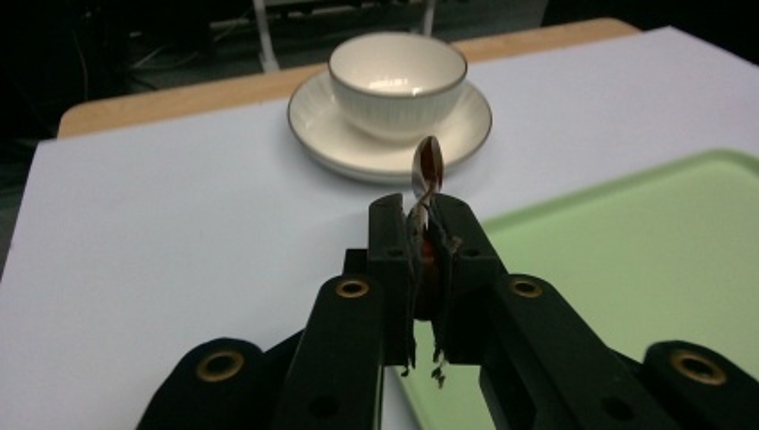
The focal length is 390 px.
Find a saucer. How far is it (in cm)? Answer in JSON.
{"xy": [373, 153], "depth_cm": 34.2}
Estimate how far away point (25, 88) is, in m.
1.189
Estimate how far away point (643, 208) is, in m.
0.313
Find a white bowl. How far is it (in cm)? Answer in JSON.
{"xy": [396, 70], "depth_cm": 36.4}
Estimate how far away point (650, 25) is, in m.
1.240
